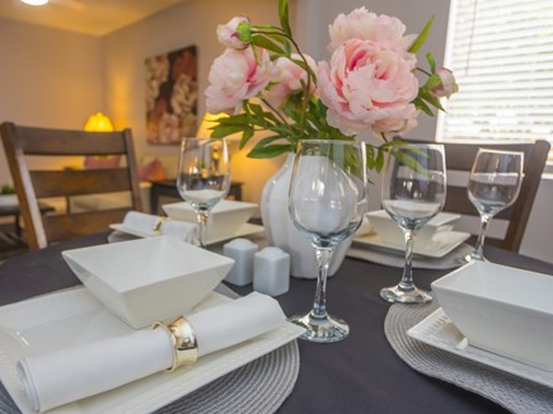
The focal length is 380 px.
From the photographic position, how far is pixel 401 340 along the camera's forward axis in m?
0.51

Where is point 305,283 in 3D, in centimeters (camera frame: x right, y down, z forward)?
(5, 15, 72)

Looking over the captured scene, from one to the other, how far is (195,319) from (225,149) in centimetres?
49

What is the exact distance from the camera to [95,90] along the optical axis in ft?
17.8

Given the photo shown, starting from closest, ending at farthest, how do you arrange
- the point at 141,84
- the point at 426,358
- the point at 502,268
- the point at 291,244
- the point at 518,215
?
1. the point at 426,358
2. the point at 502,268
3. the point at 291,244
4. the point at 518,215
5. the point at 141,84

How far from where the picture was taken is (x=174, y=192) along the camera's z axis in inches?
122

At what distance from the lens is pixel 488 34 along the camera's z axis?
88.8 inches

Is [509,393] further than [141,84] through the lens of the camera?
No

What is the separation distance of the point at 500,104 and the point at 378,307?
2033mm

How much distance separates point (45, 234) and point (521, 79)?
234cm

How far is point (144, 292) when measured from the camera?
0.43 metres

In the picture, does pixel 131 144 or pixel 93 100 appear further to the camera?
pixel 93 100

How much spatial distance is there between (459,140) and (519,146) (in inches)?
44.8

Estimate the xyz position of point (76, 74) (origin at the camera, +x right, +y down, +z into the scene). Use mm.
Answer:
(-2801, -1846, 5224)

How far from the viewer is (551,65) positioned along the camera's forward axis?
2.07 meters

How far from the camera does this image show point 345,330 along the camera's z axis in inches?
21.1

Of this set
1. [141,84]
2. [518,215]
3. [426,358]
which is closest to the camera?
[426,358]

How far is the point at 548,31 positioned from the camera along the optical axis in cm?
207

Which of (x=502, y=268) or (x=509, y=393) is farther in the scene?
(x=502, y=268)

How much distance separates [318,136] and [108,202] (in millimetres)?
2994

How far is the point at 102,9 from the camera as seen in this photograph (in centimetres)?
425

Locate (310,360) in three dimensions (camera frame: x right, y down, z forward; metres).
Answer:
(0.04, 0.18, 0.45)

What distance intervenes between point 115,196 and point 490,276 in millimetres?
3444
